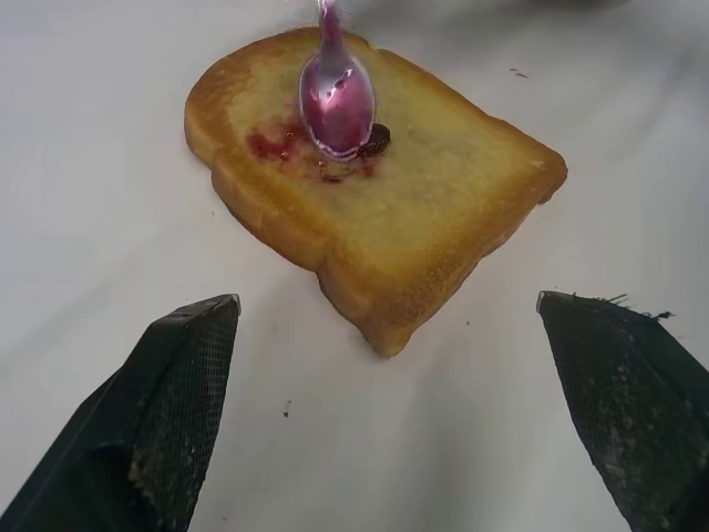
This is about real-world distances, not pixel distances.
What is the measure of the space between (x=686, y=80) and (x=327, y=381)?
268 mm

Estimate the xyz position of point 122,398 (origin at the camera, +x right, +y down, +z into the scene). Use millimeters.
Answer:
(-34, 18, 63)

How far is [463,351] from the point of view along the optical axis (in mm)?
149

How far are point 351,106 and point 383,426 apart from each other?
0.104 metres

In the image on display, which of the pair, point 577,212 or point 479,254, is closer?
point 479,254

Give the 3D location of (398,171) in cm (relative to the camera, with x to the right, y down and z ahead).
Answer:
(1.5, -3.6, 15.8)

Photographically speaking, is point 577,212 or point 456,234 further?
point 577,212

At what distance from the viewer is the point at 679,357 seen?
65 mm

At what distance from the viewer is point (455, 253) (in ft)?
0.470

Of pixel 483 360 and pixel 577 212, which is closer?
pixel 483 360

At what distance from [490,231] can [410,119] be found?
0.186 feet

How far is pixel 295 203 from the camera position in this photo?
145 mm

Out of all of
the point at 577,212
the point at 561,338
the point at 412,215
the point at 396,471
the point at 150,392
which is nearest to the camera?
the point at 150,392

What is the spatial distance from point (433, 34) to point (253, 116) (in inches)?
5.17

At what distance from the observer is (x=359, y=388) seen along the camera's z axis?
138mm

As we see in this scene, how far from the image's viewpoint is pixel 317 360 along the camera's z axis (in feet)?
0.465

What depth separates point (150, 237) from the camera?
158 mm

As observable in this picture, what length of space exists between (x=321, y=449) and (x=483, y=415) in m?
0.052

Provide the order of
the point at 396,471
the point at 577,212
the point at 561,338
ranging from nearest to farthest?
the point at 561,338 < the point at 396,471 < the point at 577,212

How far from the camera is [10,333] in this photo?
134mm

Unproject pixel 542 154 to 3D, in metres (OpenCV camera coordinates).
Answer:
(0.074, -0.047, 0.174)

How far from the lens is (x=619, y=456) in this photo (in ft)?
0.239
